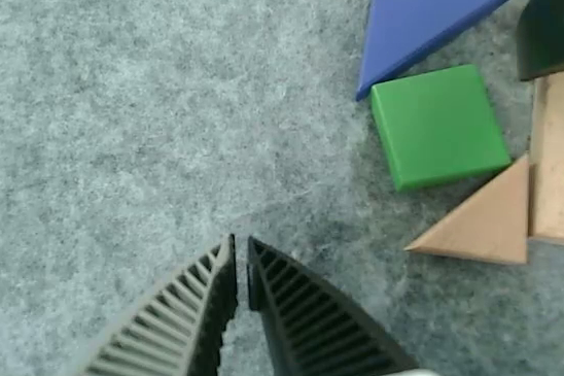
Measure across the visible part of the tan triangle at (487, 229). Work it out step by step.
Real size ≈ 2.2 cm
Opposite edges: (465, 201), (513, 262)
Apparent size = sqrt((513 - 465)^2 + (262 - 201)^2) = 78 px
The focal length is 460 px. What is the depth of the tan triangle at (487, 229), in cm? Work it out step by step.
Depth = focal length * real size / apparent size = 460 * 2.2 / 78 = 13.0 cm
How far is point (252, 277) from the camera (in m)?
0.120
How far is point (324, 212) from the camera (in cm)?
15.2
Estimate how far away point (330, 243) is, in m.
0.150
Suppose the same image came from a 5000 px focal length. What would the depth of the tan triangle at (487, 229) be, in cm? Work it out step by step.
Depth = focal length * real size / apparent size = 5000 * 2.2 / 78 = 141.0 cm
